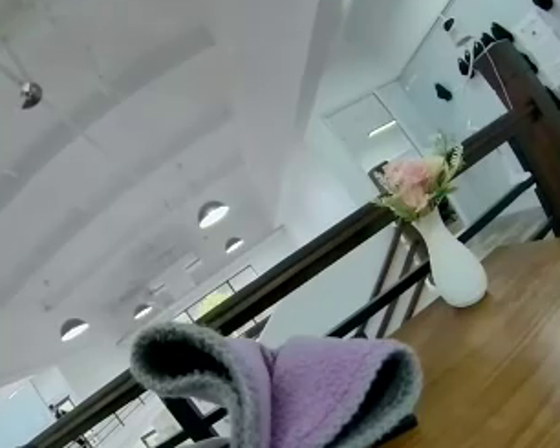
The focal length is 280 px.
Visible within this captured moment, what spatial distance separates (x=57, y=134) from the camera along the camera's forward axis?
10.280 feet

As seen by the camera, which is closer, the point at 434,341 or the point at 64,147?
the point at 434,341

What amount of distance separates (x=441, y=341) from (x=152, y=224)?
568.9cm

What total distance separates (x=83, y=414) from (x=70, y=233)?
16.170 ft

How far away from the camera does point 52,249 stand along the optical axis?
4.312 m

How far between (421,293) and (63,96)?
4.369 meters

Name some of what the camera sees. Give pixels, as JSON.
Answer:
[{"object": "cloth", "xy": [302, 388]}]

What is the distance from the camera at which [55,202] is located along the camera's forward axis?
379.1 centimetres

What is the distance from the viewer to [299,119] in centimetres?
325.8

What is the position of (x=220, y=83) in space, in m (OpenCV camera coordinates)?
(-0.857, -2.143, 4.150)

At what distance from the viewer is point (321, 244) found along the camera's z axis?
31.37 inches

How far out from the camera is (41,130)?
2.934m

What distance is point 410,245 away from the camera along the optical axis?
7.464ft

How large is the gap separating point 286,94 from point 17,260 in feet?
16.878

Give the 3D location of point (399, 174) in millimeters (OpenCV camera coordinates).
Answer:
(251, -112, 584)

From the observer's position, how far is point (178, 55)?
3.415 meters

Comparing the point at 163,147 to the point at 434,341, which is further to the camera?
the point at 163,147
